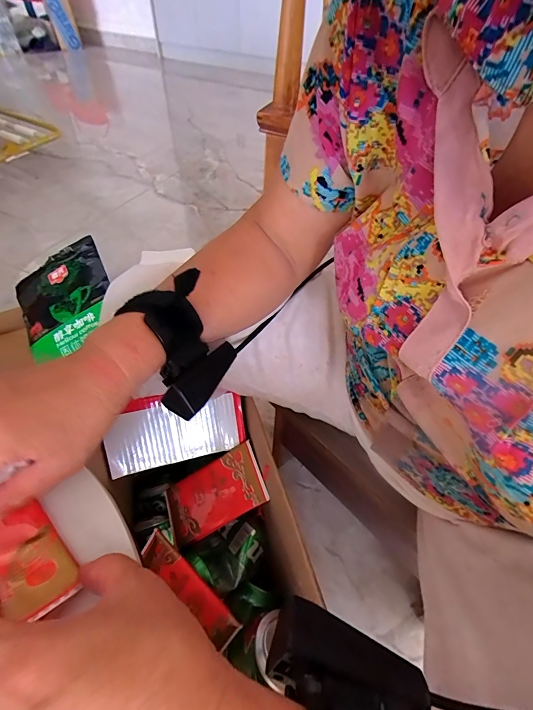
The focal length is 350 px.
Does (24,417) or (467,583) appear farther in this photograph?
(467,583)

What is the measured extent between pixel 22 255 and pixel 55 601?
1254 millimetres

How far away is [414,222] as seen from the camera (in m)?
0.218

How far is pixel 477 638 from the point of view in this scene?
0.711 ft

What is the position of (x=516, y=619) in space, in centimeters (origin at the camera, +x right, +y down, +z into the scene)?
(15.6, 16.4, 21.7)

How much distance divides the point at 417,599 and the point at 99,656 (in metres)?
0.572

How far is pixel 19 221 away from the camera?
1.277 metres

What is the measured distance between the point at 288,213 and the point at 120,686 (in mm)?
300

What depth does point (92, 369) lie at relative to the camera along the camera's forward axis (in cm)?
21.6

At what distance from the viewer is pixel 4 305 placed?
39.37 inches

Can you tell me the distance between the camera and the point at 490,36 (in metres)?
0.144

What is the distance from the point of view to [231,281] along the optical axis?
0.290 metres

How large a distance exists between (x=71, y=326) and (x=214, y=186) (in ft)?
3.192

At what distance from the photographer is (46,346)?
759 mm

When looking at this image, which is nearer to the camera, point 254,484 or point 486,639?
point 486,639

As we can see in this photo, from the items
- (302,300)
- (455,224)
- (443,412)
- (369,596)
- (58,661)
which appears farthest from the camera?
(369,596)

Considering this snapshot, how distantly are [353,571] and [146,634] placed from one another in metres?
0.526

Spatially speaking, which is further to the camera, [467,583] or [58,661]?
[467,583]

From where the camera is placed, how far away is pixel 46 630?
0.447ft

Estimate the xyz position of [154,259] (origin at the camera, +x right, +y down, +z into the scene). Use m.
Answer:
(-0.326, -0.277, 1.015)

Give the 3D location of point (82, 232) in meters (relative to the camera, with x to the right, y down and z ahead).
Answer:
(-0.627, -0.419, 1.189)

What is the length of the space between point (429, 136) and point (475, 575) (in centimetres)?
29.2

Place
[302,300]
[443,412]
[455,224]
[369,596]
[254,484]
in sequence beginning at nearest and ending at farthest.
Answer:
[455,224] → [443,412] → [302,300] → [254,484] → [369,596]
